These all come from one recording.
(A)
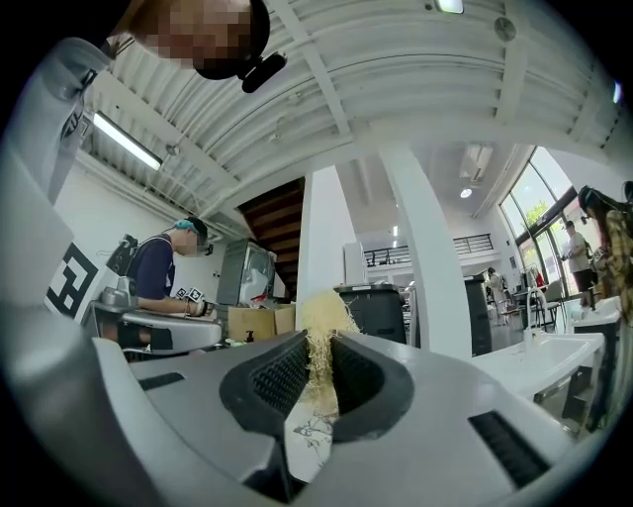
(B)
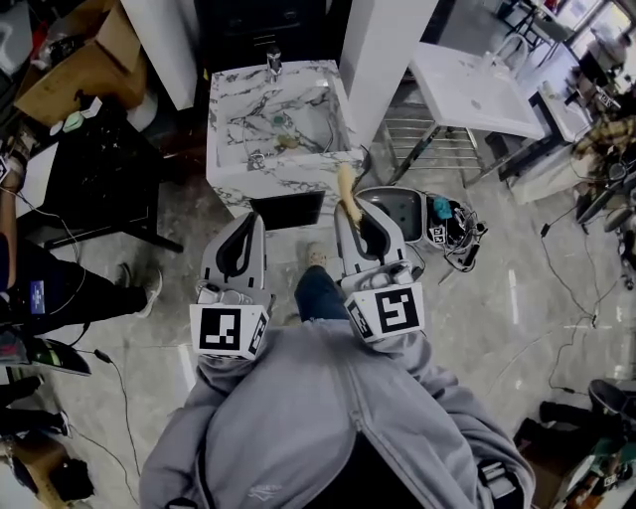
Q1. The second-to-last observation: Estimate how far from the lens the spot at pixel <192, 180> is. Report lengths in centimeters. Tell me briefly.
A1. About 216 cm.

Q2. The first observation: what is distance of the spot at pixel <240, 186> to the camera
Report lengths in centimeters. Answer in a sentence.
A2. Its depth is about 217 cm.

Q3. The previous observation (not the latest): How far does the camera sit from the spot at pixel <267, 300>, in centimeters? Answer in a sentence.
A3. It's roughly 168 cm from the lens.

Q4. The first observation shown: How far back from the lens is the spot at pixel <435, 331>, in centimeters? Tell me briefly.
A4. Looks like 61 cm.

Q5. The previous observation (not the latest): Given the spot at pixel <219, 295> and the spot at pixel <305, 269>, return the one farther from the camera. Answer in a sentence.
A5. The spot at pixel <219, 295> is the more distant one.

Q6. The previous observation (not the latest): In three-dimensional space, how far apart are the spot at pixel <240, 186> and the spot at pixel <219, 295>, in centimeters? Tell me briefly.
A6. 177 cm or so.

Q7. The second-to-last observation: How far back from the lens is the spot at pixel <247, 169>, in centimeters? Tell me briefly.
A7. Close to 213 cm.

